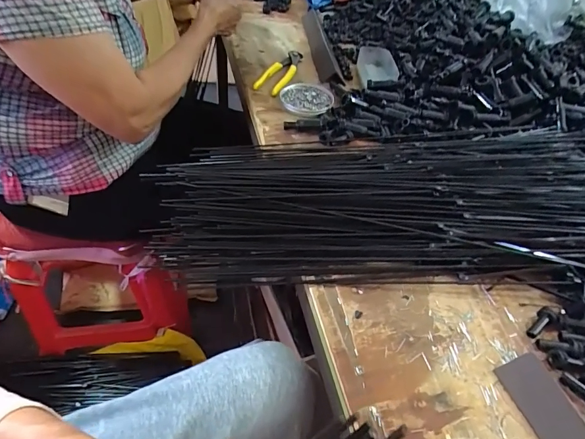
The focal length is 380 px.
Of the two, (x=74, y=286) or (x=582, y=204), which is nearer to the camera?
(x=582, y=204)

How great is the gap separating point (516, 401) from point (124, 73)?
2.033 feet

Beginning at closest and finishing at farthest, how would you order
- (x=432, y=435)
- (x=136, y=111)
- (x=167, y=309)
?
(x=432, y=435)
(x=136, y=111)
(x=167, y=309)

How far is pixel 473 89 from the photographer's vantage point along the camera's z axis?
64.7 centimetres

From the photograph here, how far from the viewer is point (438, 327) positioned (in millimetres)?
390

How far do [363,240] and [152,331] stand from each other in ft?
2.56

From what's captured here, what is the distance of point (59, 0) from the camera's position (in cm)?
46.3

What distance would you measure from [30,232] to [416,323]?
69.4 cm

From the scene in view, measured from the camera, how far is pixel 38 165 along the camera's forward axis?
2.029 ft

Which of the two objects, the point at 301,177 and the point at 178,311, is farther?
the point at 178,311

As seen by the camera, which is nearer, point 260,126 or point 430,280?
point 430,280

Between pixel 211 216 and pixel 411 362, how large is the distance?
0.840 feet

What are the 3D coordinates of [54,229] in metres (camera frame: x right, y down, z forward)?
(-0.436, 0.017, 0.698)

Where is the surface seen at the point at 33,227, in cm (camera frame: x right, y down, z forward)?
(-47.2, 1.4, 69.4)

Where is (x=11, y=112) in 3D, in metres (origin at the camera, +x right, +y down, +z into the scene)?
(-0.419, -0.159, 0.568)

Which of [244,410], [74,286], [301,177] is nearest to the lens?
[244,410]

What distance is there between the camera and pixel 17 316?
1.07 meters

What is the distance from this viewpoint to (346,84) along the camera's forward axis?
704 mm

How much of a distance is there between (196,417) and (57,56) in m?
0.46

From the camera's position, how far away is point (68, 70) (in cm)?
50.1

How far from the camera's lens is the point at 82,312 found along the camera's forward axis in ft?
3.59

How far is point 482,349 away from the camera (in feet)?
1.24

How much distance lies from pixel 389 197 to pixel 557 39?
67.6 centimetres
